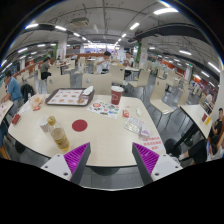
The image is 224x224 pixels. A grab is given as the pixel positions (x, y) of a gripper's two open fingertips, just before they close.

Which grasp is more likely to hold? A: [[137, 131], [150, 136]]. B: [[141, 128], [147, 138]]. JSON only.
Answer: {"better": "A", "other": "too_narrow"}

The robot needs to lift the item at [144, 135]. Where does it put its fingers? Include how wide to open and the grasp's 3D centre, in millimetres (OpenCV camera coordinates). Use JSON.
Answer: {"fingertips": [[138, 129], [150, 133]], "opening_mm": 80, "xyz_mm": [186, 117, 476]}

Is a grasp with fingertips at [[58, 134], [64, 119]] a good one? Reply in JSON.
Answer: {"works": false, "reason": "misses"}

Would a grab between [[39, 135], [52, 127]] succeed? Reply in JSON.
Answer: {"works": false, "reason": "finger_hits_object"}

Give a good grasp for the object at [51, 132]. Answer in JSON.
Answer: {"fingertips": [[46, 129], [60, 122]]}

